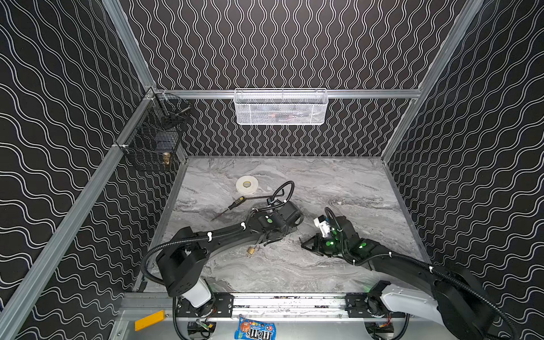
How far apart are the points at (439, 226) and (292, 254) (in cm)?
60.1
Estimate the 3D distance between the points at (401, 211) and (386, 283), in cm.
45.0
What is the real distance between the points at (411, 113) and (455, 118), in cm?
24.7
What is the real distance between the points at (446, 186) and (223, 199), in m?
0.939
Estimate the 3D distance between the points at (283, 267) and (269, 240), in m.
0.306
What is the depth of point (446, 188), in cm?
80.3
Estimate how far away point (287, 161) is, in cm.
120.6
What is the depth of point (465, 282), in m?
0.437
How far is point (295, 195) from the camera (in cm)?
105.6
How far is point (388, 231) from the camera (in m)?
0.955
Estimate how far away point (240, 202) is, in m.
1.009
